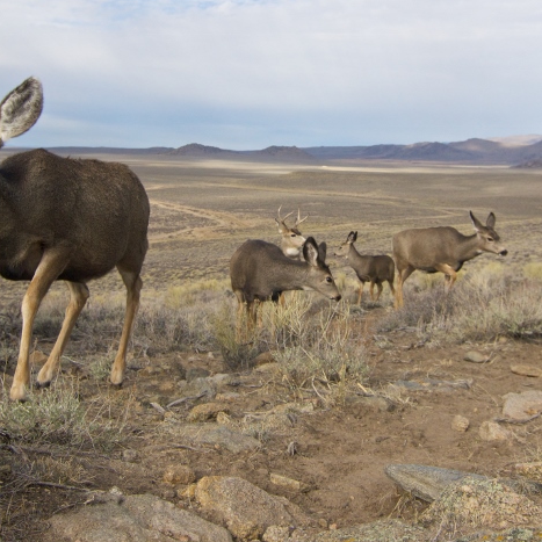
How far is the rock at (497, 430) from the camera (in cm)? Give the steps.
Edges: (478, 432), (512, 433)
Actual size ≈ 26.0 cm
Size in pixels = √((512 − 478)² + (433 − 432)²) = 34 px
Focal length ≈ 730 px
Distance = focal length × actual size ÷ size in pixels = 730 × 26.0 ÷ 34 = 558.2 cm
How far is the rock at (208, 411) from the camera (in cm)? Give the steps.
Edges: (188, 417), (229, 408)
Actual size ≈ 32.3 cm
Size in pixels = √((229 − 188)² + (417 − 408)²) = 42 px
Distance = focal length × actual size ÷ size in pixels = 730 × 32.3 ÷ 42 = 561.4 cm
